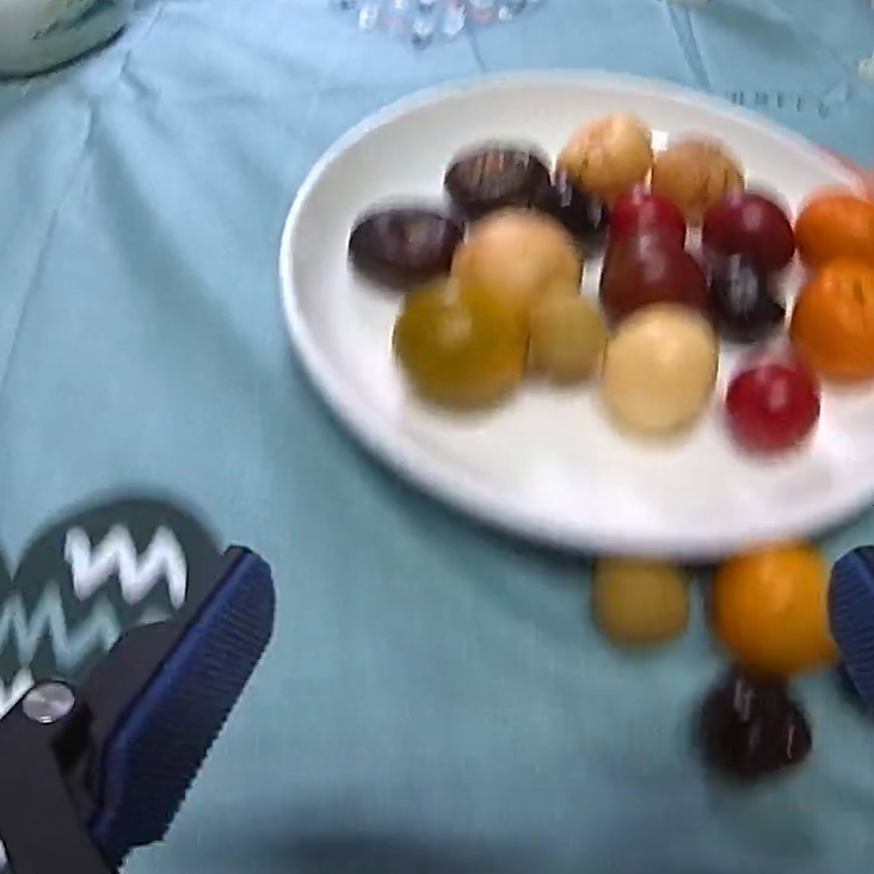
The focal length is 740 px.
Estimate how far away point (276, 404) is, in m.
0.236
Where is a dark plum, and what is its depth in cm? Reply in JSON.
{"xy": [755, 725], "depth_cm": 16.2}
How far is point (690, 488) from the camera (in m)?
0.228
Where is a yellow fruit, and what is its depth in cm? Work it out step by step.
Location: (639, 602)
Edge pixels: (591, 604), (688, 604)
Apparent span = 688 - 591 = 97 px
Real span ≈ 2.6 cm
Depth = focal length * real span / apparent span = 740 * 2.6 / 97 = 19.8 cm
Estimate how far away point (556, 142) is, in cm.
34.3
